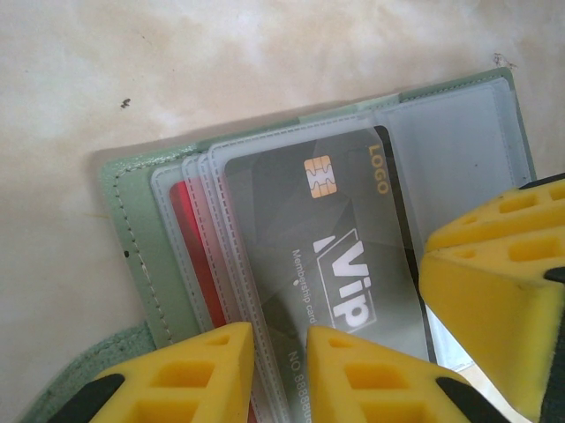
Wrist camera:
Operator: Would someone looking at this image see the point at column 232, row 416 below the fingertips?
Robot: yes
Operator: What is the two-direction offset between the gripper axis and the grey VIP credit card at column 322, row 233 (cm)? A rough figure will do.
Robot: 1 centimeter right; 2 centimeters up
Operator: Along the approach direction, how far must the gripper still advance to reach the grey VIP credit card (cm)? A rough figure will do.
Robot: 2 centimeters
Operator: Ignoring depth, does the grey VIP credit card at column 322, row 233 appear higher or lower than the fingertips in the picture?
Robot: higher
